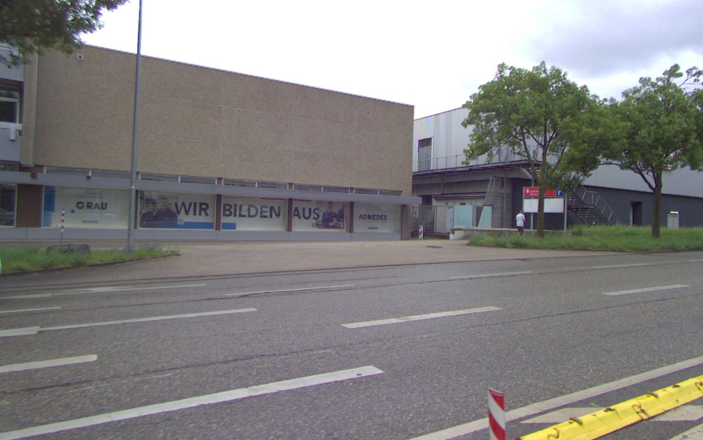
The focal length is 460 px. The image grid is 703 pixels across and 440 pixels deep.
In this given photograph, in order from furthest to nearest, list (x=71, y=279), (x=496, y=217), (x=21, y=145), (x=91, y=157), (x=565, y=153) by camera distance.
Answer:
(x=496, y=217)
(x=565, y=153)
(x=91, y=157)
(x=21, y=145)
(x=71, y=279)

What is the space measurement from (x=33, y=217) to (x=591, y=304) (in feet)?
85.1

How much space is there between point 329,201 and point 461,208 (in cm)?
1134

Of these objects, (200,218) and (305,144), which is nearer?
(200,218)

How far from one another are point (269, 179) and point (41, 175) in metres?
13.0

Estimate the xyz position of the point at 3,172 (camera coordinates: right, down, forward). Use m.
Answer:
(-16.64, -2.20, 20.96)

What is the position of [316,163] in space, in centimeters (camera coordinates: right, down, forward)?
(-250, -379, 3175)

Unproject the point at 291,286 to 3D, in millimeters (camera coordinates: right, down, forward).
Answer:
(-1265, 1331, 9448)

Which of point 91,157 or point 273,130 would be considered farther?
point 273,130

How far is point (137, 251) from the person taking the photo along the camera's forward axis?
1341 cm

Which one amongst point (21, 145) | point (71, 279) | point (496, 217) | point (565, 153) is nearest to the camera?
point (71, 279)

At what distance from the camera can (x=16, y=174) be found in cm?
2122

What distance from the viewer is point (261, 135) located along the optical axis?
29640 millimetres

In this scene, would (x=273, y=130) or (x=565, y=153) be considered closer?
(x=565, y=153)

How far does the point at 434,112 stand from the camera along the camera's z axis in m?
46.8

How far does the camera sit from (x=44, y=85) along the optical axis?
23193mm

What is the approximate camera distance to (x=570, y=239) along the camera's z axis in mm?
21671

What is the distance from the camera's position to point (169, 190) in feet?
89.8

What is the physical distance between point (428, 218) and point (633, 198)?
21488mm

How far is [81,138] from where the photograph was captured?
24193mm

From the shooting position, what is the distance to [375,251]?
56.5 ft

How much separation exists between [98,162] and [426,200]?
33284 mm

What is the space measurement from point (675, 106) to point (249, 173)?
24.4 metres
